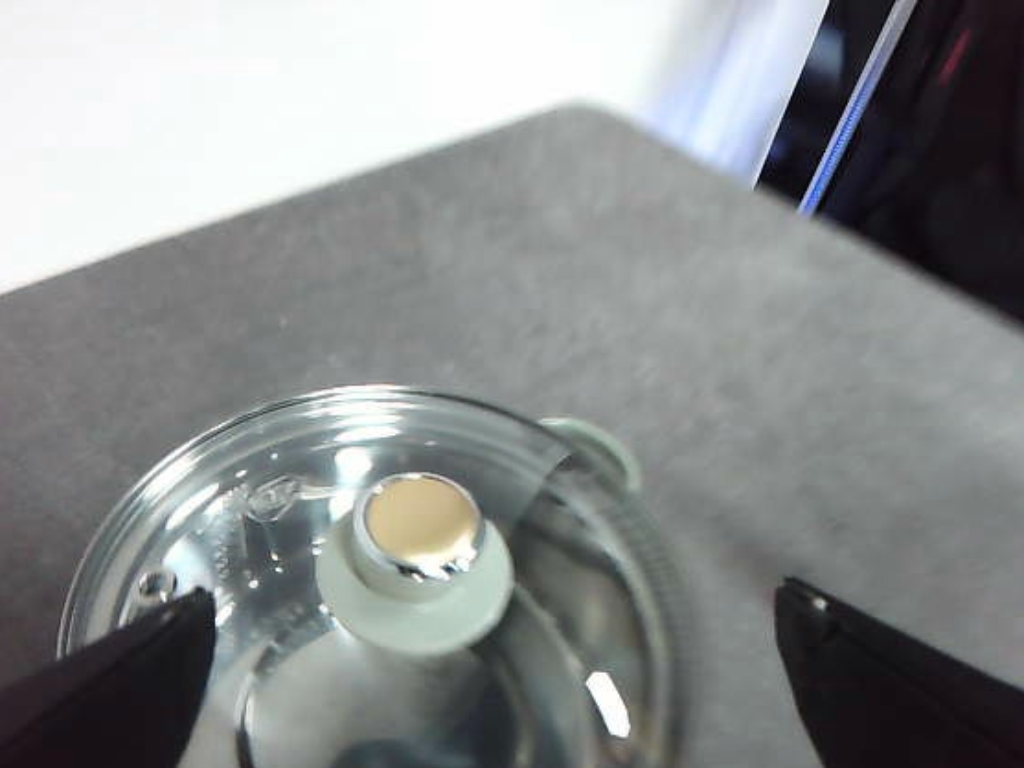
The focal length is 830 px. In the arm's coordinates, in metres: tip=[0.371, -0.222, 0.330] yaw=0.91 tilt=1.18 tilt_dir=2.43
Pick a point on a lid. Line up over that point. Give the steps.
Lid: pixel (420, 607)
Going straight down, the gripper lands: below the image
Gap right in the image ≈ -0.011 m
Gap up in the image ≈ 0.095 m
Image right, in the arm's axes = (cos(yaw), sin(yaw)) = (cos(0.91), sin(0.91)) = (0.614, 0.790)
Image up, in the arm's axes = (-sin(yaw), cos(yaw)) = (-0.790, 0.614)
Move = gap right × image right + gap up × image up = -0.011 × (0.614, 0.790) + 0.095 × (-0.790, 0.614) = (-0.082, 0.050) m
Goal = tip + move = (0.371, -0.222) + (-0.082, 0.050) = (0.289, -0.172) m
Distance to move = √((-0.082)² + 0.050²) = 0.096 m
Lined up before the move (within 0.02 m)? 0.096 ≥ 0.02, so no
